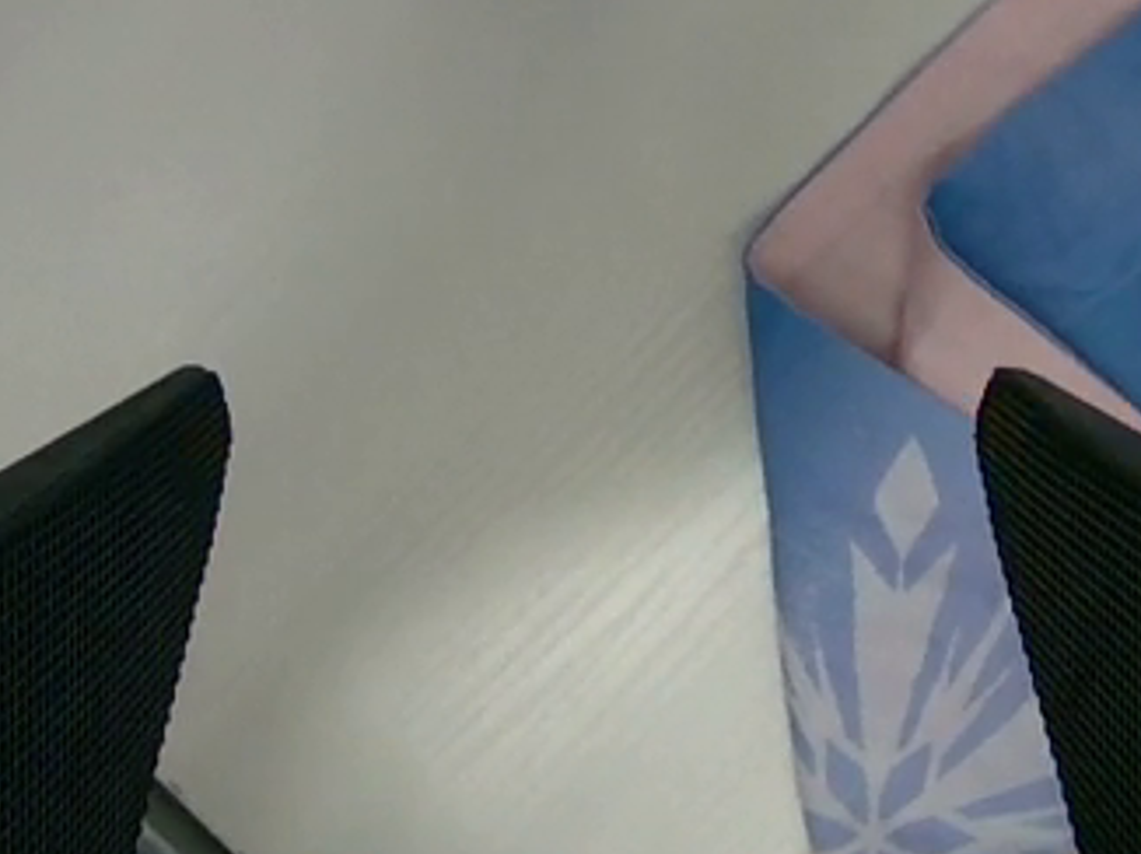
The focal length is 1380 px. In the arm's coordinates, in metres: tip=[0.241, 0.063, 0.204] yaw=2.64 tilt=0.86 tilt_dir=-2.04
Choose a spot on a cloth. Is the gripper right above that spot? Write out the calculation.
Cloth: at (925, 778)
Going straight down, the gripper lands at: (633, 300)
Offset right in the picture ≈ 0.072 m
Offset up in the picture ≈ -0.116 m
Picture right, in the arm's axes = (cos(yaw), sin(yaw)) = (cos(2.64), sin(2.64)) = (-0.877, 0.481)
Picture up, in the arm's axes = (-sin(yaw), cos(yaw)) = (-0.481, -0.877)
Move = offset right × picture right + offset up × picture up = 0.072 × (-0.877, 0.481) + (-0.116) × (-0.481, -0.877) = (-0.007, 0.136) m
Target = tip + move = (0.241, 0.063) + (-0.007, 0.136) = (0.234, 0.199) m
Distance to move = √((-0.007)² + 0.136²) = 0.136 m
Lined up (within 0.02 m)? 0.136 ≥ 0.02, so no
